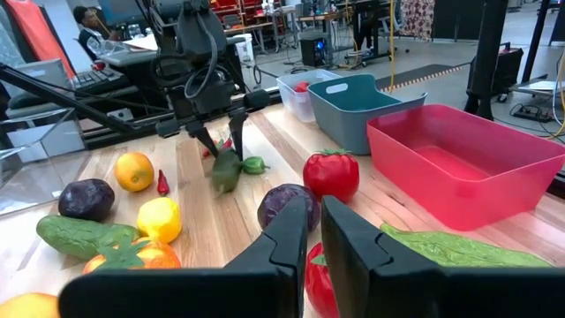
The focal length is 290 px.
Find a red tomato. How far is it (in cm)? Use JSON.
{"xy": [330, 172], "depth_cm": 32.4}
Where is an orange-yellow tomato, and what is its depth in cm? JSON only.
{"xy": [157, 255], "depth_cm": 24.3}
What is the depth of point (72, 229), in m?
0.33
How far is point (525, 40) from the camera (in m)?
3.34
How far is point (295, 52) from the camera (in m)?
4.54
